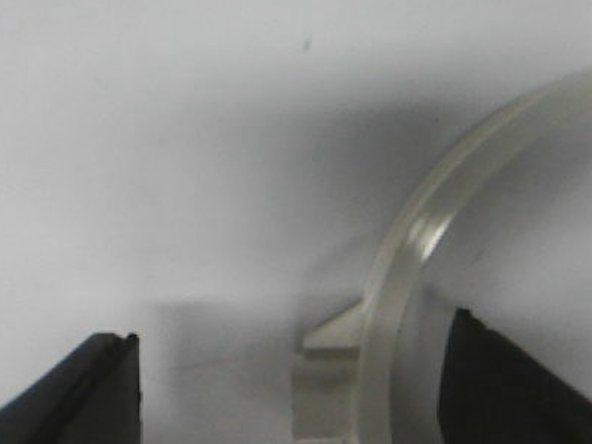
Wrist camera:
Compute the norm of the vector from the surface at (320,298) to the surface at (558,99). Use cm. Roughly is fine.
6
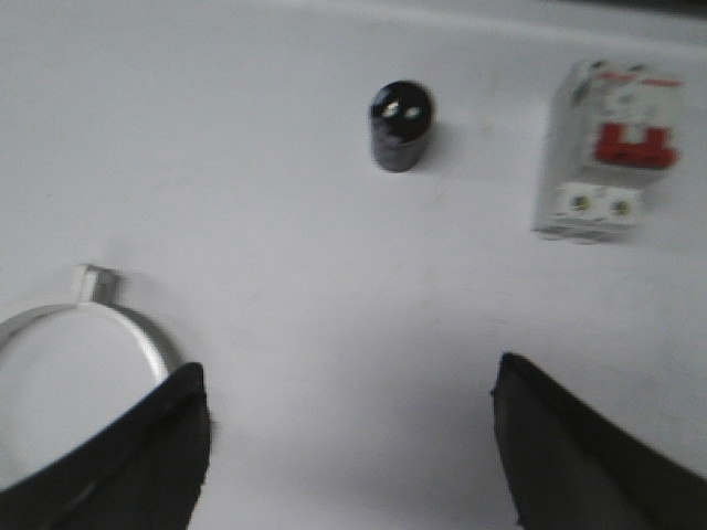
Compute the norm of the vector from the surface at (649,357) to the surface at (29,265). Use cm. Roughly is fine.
33
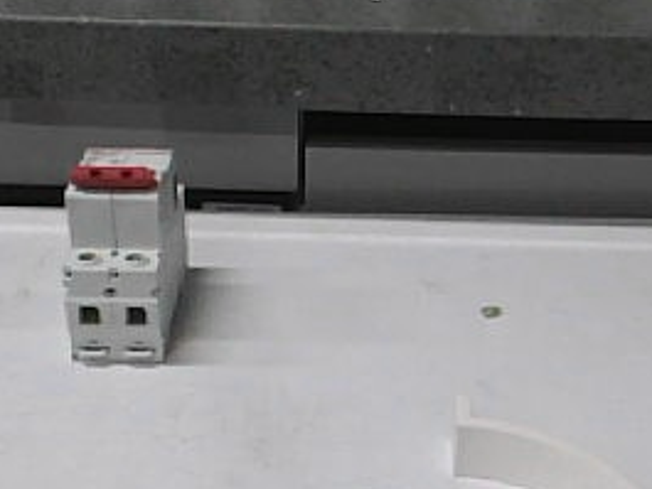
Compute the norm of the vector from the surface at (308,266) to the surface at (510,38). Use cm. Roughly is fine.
13
